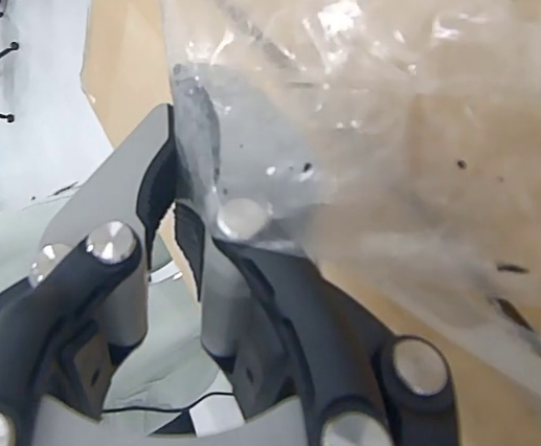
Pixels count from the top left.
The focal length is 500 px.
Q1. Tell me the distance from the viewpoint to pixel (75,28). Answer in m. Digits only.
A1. 2.108

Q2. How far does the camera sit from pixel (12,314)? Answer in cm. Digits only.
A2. 7.2

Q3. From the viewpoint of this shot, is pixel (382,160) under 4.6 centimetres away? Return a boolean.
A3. False

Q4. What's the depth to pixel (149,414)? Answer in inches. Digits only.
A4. 29.8

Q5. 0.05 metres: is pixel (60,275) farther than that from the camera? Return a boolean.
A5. True

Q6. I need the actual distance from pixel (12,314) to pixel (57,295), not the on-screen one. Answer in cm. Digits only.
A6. 0.7

